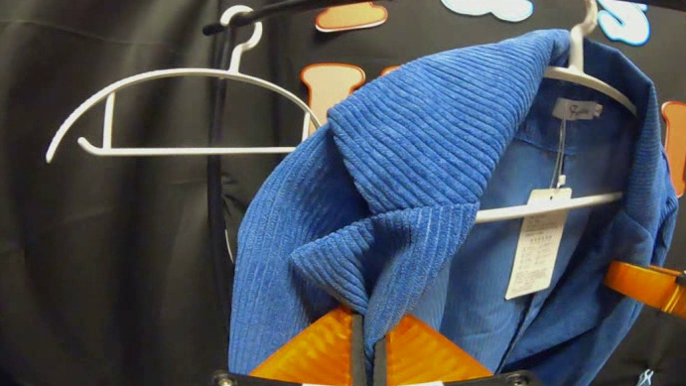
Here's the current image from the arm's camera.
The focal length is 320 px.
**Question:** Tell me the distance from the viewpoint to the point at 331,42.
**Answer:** 67.2 centimetres

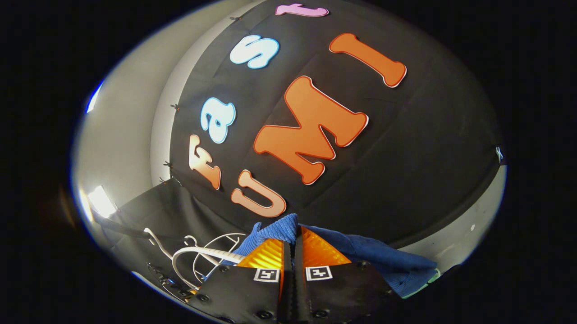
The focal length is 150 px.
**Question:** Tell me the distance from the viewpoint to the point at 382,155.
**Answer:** 46.5 centimetres

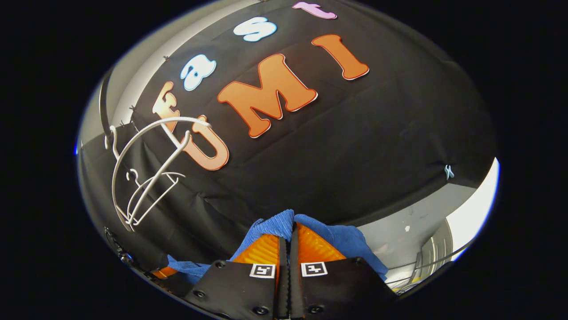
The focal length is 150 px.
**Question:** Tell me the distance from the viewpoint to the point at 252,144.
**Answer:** 69.2 centimetres

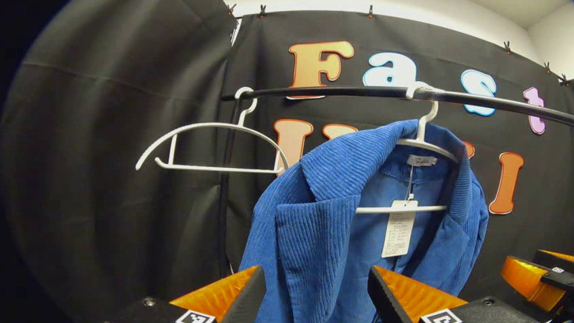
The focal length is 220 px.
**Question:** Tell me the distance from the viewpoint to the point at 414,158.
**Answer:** 24.4 centimetres

